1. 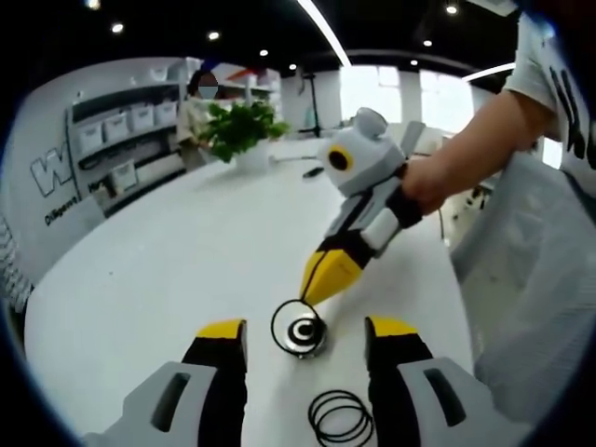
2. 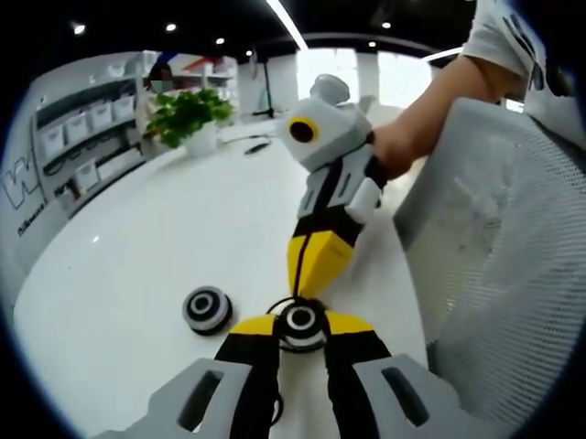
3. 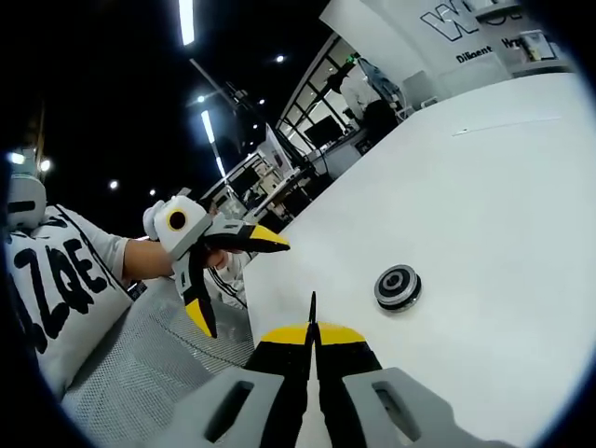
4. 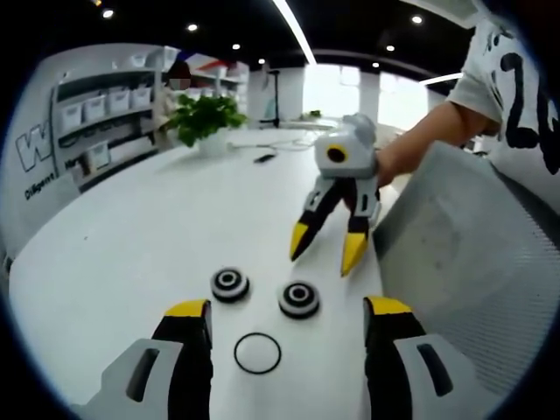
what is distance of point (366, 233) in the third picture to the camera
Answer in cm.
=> 29.8
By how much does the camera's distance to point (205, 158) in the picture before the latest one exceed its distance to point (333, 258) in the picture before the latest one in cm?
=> 353.2
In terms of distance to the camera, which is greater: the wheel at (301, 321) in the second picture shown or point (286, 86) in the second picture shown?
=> point (286, 86) in the second picture shown
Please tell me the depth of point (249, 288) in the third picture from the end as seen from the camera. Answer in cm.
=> 16.8
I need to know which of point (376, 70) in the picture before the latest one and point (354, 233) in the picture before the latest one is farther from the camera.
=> point (376, 70) in the picture before the latest one
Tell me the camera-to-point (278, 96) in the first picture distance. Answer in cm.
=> 362.7
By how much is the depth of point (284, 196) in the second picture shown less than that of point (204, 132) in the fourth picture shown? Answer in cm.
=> 36.1
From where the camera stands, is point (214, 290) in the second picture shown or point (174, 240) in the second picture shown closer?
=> point (214, 290) in the second picture shown
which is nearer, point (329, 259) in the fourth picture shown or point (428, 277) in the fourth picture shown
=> point (428, 277) in the fourth picture shown
